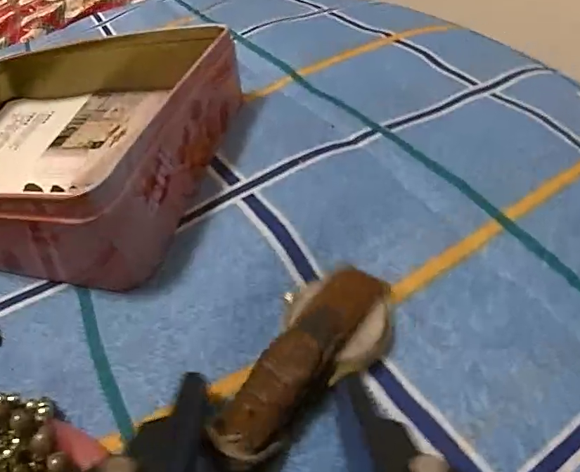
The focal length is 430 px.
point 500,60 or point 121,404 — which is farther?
point 500,60

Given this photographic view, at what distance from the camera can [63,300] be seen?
0.511 feet

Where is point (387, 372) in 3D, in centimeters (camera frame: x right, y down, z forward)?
(3.0, 4.1, 12.3)

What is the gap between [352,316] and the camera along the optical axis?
12.6 centimetres

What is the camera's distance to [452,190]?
17.3 centimetres

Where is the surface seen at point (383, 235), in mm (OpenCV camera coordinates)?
(35, -1, 161)

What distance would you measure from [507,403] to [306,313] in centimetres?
6.7

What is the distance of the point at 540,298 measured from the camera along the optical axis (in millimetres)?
129

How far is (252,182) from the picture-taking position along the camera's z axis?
0.627 feet

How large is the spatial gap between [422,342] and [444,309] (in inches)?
0.59

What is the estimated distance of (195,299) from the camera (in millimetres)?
150

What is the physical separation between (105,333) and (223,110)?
12.9cm

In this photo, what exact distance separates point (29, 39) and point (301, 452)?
1.754 feet

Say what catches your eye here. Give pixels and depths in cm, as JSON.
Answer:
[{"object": "brown-strap watch", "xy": [335, 304], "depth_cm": 12.8}]

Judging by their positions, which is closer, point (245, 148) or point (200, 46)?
point (245, 148)

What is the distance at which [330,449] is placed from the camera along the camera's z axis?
0.11 m

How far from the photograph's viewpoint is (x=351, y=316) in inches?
4.95

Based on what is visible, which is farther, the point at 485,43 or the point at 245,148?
the point at 485,43
